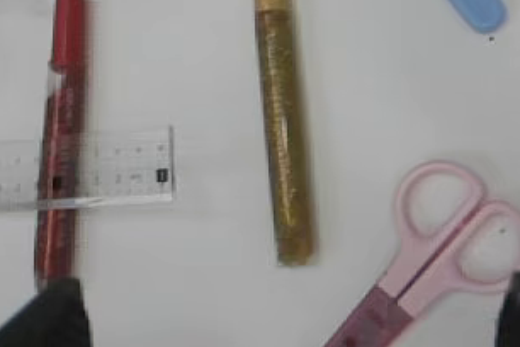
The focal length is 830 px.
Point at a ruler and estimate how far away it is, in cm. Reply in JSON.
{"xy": [128, 169], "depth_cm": 32.1}
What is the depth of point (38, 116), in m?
0.359
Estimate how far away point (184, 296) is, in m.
0.332
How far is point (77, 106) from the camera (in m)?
0.347
